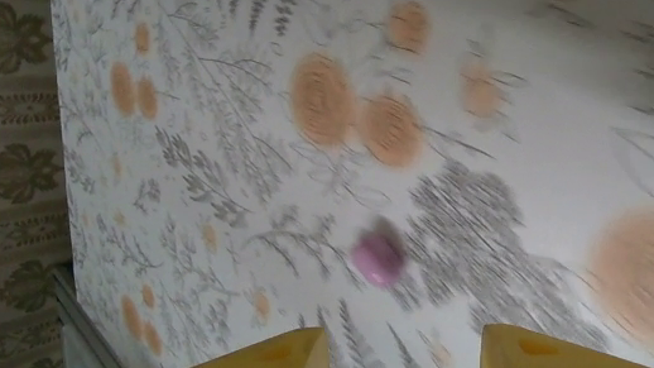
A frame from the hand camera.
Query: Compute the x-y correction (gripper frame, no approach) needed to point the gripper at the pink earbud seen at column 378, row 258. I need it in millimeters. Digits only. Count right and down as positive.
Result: -9, 46
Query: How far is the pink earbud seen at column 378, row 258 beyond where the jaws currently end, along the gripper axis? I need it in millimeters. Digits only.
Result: 91
